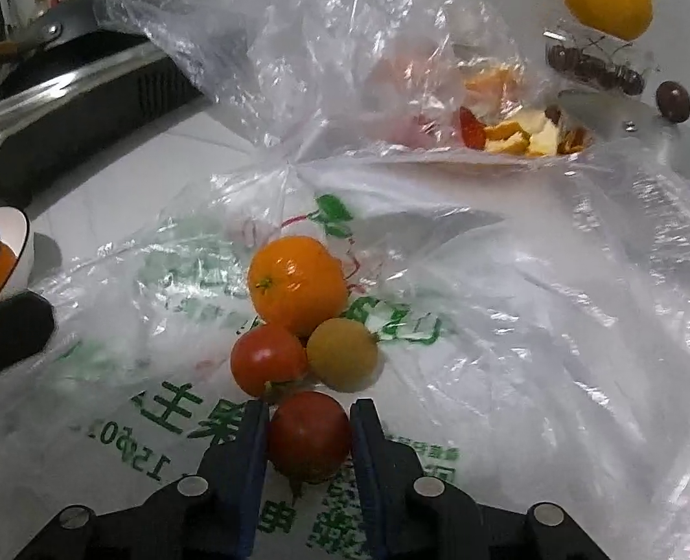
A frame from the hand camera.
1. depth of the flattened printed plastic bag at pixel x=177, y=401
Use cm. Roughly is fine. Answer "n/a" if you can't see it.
14
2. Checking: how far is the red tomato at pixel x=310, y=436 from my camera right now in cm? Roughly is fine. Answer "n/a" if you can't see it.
11
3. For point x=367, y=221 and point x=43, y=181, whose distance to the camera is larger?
point x=43, y=181
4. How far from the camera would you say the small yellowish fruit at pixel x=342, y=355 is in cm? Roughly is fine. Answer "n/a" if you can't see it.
14
